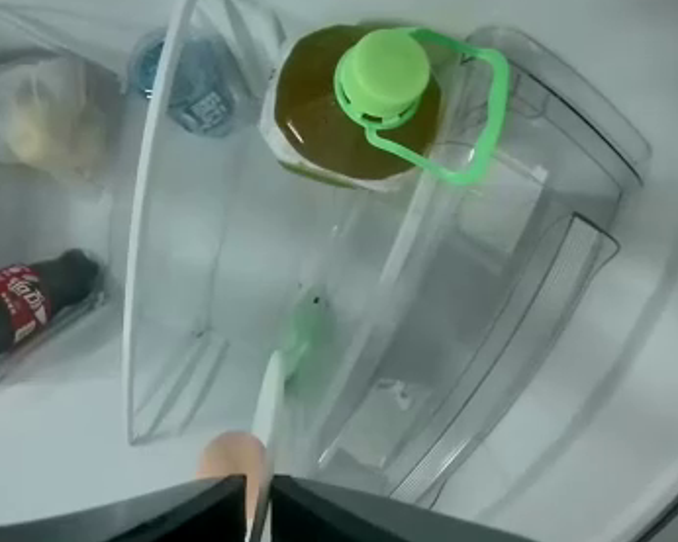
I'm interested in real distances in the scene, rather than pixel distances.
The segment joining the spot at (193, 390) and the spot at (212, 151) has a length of 0.351 meters.
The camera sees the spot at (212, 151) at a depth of 0.417 meters.
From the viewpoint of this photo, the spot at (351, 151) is 0.160 meters away.
